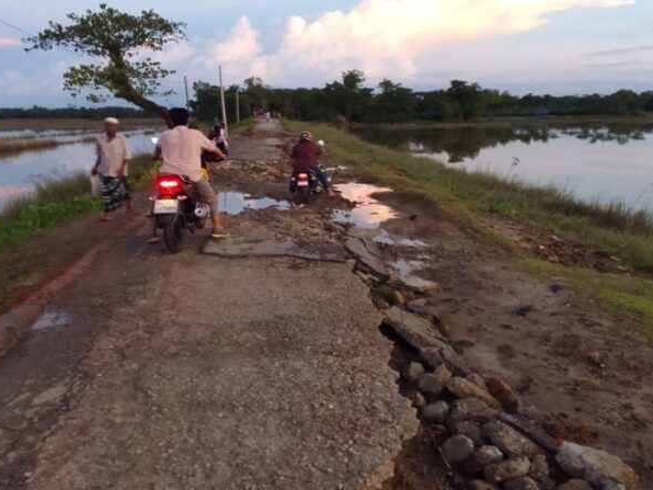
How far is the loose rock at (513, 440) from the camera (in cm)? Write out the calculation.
Edges: (483, 424), (531, 455)
True size ≈ 30.3 cm
Size in the image = sqrt((531 - 483)^2 + (455 - 424)^2) = 57 px
Focal length ≈ 580 px
Depth = focal length * true size / size in the image = 580 * 30.3 / 57 = 308.3 cm
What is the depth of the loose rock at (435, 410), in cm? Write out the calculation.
Edges: (421, 412), (448, 412)
True size ≈ 16.0 cm
Size in the image = 448 - 421 = 27 px
Depth = focal length * true size / size in the image = 580 * 16.0 / 27 = 343.7 cm
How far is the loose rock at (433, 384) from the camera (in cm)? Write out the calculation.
Edges: (417, 383), (445, 383)
True size ≈ 18.0 cm
Size in the image = 445 - 417 = 28 px
Depth = focal length * true size / size in the image = 580 * 18.0 / 28 = 372.9 cm
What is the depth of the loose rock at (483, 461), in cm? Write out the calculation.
Edges: (463, 468), (498, 448)
True size ≈ 20.7 cm
Size in the image = sqrt((498 - 463)^2 + (468 - 448)^2) = 40 px
Depth = focal length * true size / size in the image = 580 * 20.7 / 40 = 300.1 cm
